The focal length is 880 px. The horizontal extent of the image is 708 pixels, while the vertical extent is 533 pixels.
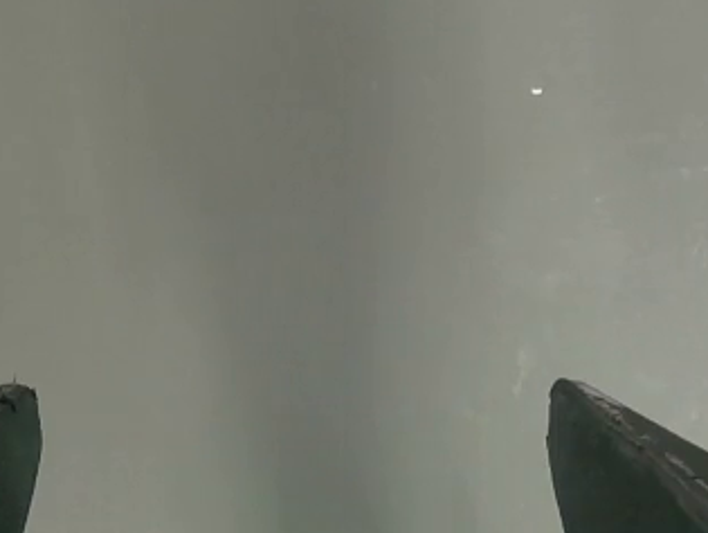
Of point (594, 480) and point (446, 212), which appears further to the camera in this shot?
point (446, 212)

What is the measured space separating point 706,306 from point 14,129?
0.32 meters

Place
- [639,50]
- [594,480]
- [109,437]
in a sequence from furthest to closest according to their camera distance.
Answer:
[109,437] → [639,50] → [594,480]

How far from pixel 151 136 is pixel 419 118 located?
0.387ft

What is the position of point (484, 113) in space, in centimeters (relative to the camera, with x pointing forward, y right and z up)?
(38.2, 5.5, 6.5)

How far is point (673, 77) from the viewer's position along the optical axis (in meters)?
0.38

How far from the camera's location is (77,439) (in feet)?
1.35

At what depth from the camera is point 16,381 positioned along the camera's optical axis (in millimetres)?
407

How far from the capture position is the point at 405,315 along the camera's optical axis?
1.301ft

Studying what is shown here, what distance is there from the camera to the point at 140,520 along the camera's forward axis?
415mm

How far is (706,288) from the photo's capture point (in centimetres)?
39.0

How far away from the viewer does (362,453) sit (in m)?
0.41

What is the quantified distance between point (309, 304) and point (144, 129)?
0.11 metres

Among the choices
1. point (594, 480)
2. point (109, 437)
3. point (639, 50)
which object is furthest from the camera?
point (109, 437)

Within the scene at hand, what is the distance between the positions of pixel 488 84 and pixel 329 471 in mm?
188

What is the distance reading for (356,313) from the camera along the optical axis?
0.40 m

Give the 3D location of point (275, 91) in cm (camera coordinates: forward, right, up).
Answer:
(38.3, -3.5, 7.6)

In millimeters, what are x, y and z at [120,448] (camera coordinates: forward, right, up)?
(410, -112, -87)

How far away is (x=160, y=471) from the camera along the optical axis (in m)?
0.41

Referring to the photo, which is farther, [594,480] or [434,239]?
[434,239]

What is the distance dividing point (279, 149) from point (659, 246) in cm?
16.9

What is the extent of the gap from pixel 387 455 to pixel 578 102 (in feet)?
0.58
